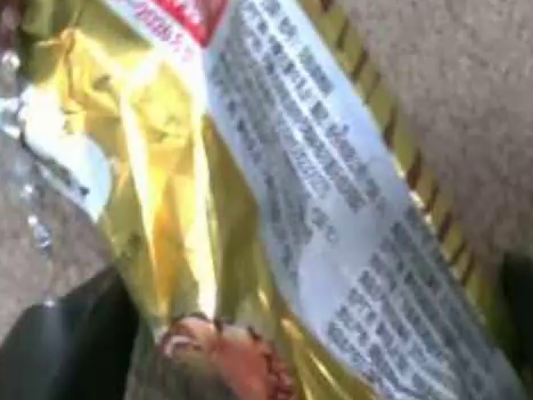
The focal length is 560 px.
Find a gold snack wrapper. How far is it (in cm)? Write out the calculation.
Location: (207, 106)
Endpoints: (167, 354), (438, 190)
Apparent size = sqrt((438 - 167)**2 + (354 - 190)**2) = 317 px
Physical size ~ 5.5 cm
Depth = focal length * physical size / apparent size = 560 * 5.5 / 317 = 9.7 cm
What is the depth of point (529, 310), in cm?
11.2
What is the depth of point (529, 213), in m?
0.122
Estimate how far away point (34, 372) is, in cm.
8.6
